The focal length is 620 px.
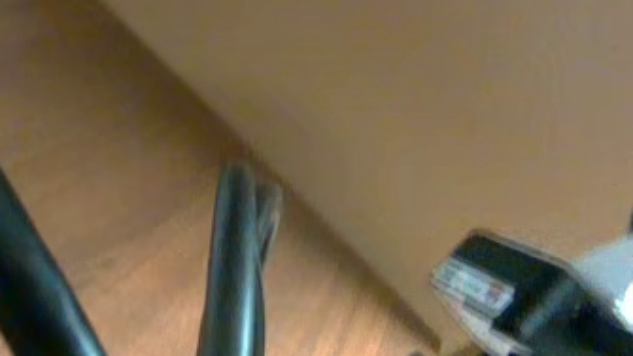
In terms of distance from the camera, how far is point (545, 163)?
77.6 centimetres

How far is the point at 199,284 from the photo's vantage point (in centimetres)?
61.7

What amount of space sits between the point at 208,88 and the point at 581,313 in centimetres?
76.6

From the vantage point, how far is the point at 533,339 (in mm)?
173

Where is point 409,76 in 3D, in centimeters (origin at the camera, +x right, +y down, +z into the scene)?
(10.9, -12.2, 79.8)

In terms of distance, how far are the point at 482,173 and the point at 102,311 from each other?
503mm

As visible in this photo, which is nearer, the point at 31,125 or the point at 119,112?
the point at 31,125

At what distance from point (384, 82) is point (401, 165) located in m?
0.110

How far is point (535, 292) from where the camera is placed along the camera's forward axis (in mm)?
176

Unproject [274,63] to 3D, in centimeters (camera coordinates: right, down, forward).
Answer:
(-6.0, -15.3, 84.9)

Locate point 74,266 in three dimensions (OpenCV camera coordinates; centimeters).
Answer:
(-21.5, 7.7, 51.6)

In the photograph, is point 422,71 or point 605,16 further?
point 422,71

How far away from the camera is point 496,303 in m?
0.181

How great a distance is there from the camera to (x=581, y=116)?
29.27 inches

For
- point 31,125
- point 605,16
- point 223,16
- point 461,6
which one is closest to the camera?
point 31,125

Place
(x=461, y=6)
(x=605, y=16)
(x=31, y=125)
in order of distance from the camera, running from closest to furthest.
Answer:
(x=31, y=125), (x=605, y=16), (x=461, y=6)

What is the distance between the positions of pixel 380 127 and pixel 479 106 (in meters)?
0.121

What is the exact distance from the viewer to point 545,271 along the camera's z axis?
18.0 cm

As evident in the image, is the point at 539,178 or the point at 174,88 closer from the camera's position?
the point at 539,178

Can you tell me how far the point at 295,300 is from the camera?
71.8 cm

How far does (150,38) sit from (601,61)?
0.576m

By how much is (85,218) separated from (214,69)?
373mm

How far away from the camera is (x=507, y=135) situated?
0.780 metres
